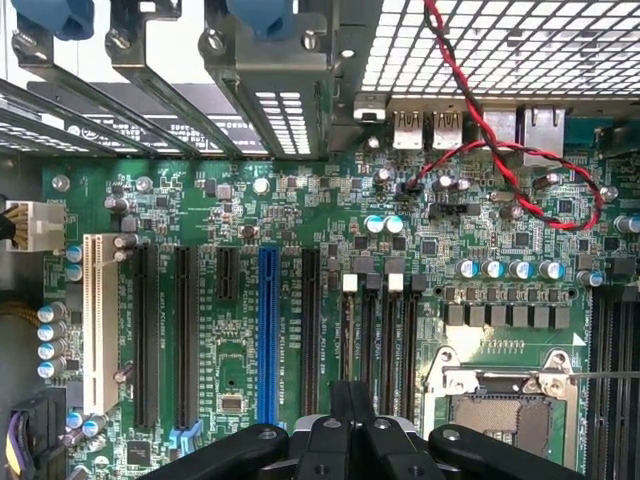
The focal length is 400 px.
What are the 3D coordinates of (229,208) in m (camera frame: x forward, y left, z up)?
(0.197, 0.045, 0.018)

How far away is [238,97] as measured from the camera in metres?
0.103

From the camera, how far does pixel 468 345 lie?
0.198m

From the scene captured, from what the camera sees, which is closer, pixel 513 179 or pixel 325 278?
pixel 513 179

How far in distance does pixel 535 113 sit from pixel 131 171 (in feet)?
0.617

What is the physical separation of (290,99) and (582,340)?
0.189m

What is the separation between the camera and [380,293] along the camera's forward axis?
19.7 cm

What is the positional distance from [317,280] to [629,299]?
0.466 ft

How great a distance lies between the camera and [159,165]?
0.644 feet

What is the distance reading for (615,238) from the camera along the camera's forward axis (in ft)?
0.636

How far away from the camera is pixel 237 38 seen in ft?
0.272

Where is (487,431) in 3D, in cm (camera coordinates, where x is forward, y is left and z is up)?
(19.9, -8.6, -9.6)

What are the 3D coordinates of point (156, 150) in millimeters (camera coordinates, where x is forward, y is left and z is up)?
(186, 77, 45)

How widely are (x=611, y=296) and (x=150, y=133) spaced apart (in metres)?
0.217

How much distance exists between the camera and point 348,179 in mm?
196

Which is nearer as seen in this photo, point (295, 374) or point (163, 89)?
point (163, 89)

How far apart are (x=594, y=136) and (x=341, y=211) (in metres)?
0.128

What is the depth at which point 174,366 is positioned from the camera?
0.643 ft

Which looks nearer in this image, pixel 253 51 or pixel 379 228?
pixel 253 51

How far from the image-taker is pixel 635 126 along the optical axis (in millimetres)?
172

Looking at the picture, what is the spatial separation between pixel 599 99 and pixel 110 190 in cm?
22.4
